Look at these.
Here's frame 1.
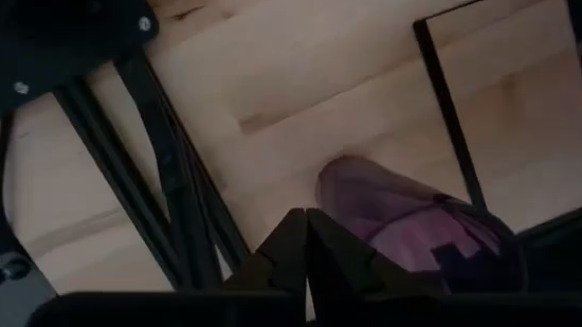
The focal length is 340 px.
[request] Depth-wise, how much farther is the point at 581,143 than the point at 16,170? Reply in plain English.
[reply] The camera's distance to the point at 581,143 is greater than its distance to the point at 16,170 by 5.8 centimeters.
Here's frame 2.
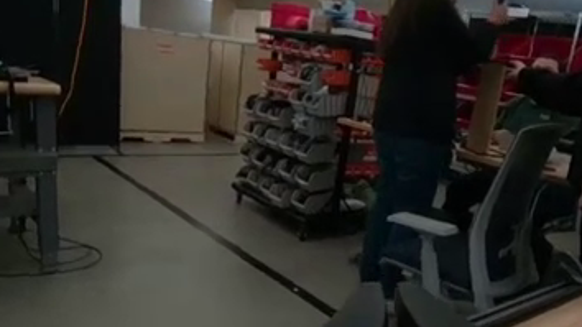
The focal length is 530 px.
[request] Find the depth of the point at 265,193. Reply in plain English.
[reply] The z-distance from the camera to the point at 265,193 is 381.3 centimeters.
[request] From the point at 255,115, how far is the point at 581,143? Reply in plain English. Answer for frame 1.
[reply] The segment joining the point at 255,115 and the point at 581,143 has a length of 30.9 centimeters.
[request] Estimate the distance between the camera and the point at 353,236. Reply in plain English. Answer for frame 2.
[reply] The point at 353,236 lies at roughly 365.5 centimeters from the camera.
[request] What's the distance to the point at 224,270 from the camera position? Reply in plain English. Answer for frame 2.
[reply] The point at 224,270 is at a depth of 286.5 centimeters.
